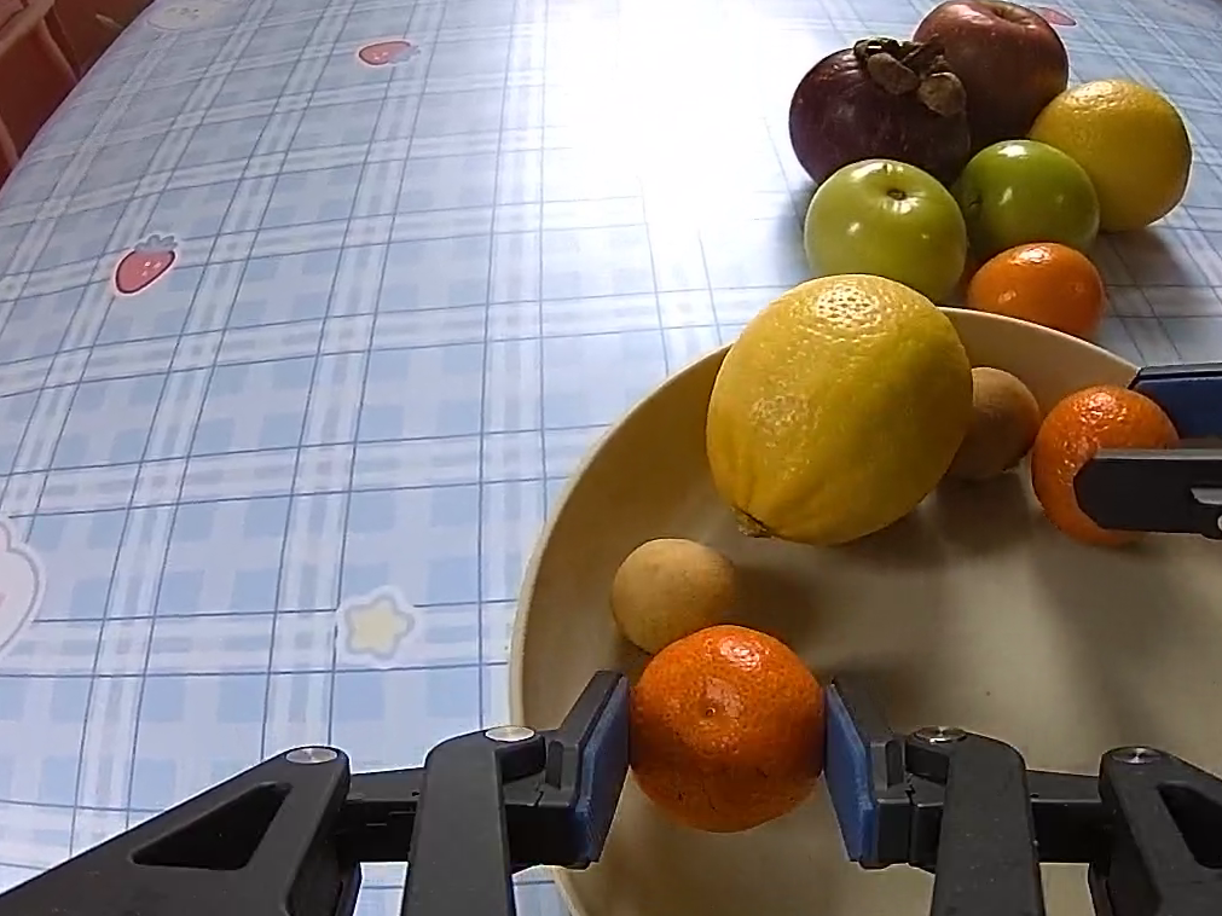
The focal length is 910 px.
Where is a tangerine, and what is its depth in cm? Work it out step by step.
Position in the image: (728, 724)
Edge pixels: (727, 625), (727, 832)
Size in the image = 832 − 625 = 207 px
True size ≈ 3.4 cm
Distance = focal length × true size / size in the image = 910 × 3.4 / 207 = 14.9 cm
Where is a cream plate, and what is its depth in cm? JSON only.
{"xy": [983, 641], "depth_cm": 20.1}
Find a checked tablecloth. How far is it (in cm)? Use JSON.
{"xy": [255, 265], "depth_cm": 26.8}
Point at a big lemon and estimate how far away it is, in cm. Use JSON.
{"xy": [838, 411], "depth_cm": 17.5}
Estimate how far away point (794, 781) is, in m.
0.139
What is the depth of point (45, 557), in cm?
19.8
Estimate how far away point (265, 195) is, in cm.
29.1
